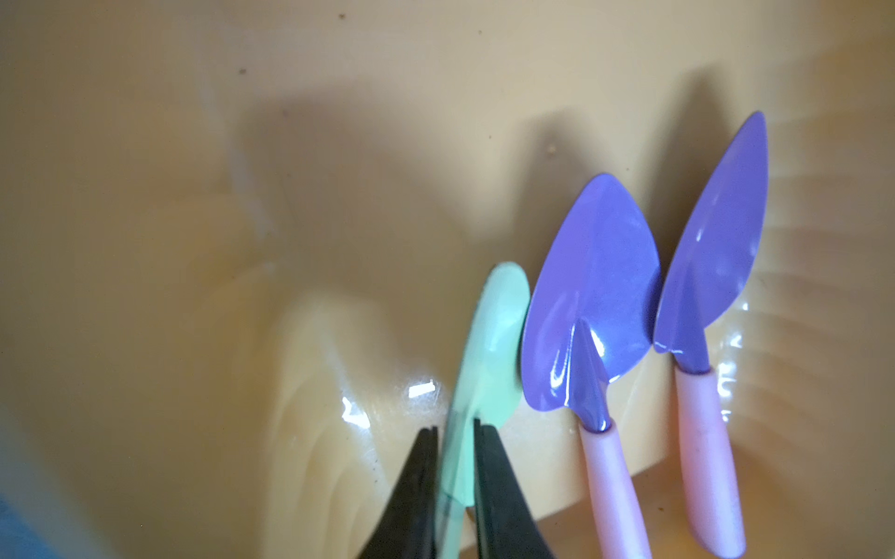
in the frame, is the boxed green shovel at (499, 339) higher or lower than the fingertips In the frame, the boxed green shovel at (499, 339) appears higher than the fingertips.
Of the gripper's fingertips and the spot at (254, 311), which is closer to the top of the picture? The spot at (254, 311) is nearer the top of the picture than the gripper's fingertips.
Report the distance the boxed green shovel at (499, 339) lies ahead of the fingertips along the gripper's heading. About 1 inch.
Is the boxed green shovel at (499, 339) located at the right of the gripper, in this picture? Yes
